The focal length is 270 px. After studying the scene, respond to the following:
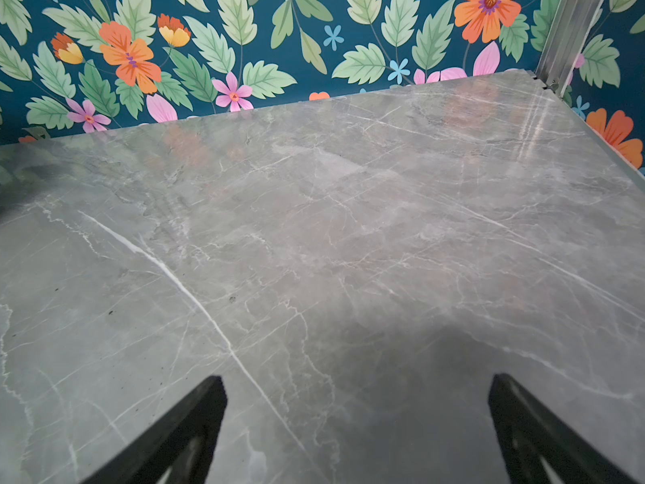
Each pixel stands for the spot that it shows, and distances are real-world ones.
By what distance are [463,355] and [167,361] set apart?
197 mm

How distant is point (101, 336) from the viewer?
221 millimetres

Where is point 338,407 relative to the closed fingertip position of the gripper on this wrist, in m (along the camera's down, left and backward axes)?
(0.041, -0.001, -0.064)

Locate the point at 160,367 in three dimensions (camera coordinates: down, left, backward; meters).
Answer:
(0.080, 0.110, -0.197)

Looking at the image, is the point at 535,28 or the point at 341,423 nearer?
the point at 341,423

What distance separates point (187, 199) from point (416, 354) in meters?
0.271

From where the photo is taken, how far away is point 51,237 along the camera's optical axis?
0.309 meters

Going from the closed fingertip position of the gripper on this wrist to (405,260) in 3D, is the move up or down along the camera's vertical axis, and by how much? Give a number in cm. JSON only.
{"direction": "up", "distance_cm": 3.6}

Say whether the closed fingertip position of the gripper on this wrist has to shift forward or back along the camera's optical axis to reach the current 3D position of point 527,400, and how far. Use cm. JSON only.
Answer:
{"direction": "back", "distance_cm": 2.4}

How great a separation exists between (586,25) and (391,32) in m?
0.235

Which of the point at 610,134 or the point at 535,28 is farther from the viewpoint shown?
the point at 535,28

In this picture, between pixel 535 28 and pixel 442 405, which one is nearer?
pixel 442 405

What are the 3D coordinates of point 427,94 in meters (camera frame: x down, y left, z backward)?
(-0.193, -0.150, -0.367)

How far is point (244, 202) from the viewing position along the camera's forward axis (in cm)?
28.6

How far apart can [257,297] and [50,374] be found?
5.96 inches

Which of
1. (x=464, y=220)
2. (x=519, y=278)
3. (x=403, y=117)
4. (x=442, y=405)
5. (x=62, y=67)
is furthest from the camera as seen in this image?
(x=62, y=67)

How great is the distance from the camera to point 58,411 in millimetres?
193

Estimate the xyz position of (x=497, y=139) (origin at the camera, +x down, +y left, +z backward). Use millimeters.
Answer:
(-105, -193, -280)

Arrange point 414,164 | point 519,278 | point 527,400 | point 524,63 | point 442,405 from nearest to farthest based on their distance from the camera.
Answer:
point 527,400 < point 442,405 < point 519,278 < point 414,164 < point 524,63

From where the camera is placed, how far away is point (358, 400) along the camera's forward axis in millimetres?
159

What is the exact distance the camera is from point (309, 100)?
0.417m

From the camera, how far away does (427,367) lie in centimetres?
16.2

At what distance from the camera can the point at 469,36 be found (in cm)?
35.1

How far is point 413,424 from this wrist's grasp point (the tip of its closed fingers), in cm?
8.0

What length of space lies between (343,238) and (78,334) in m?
0.218

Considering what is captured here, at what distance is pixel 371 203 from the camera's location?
25.1 cm

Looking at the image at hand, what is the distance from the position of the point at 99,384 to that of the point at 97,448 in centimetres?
3.8
